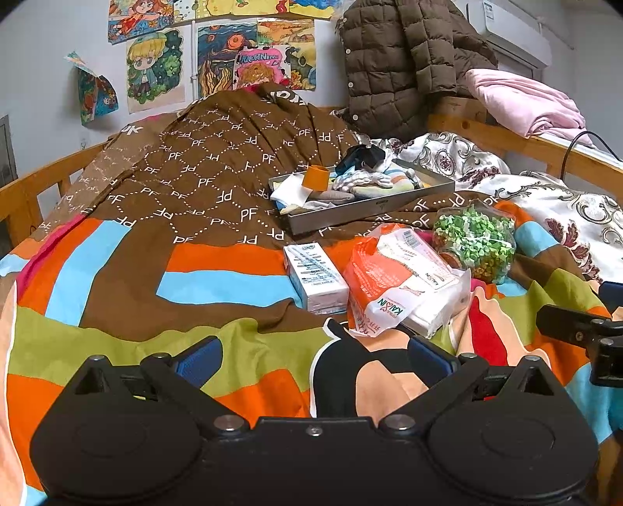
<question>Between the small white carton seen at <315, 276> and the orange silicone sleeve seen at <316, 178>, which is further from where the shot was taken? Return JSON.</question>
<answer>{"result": "orange silicone sleeve"}</answer>
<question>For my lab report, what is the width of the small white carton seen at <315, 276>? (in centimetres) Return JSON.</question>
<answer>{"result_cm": 5.8}</answer>
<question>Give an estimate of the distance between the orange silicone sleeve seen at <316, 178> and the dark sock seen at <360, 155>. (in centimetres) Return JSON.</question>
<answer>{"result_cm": 10.3}</answer>
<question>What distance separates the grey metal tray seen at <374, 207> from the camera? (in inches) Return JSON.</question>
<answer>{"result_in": 20.4}</answer>
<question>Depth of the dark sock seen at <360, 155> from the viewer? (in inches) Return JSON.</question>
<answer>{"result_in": 21.4}</answer>
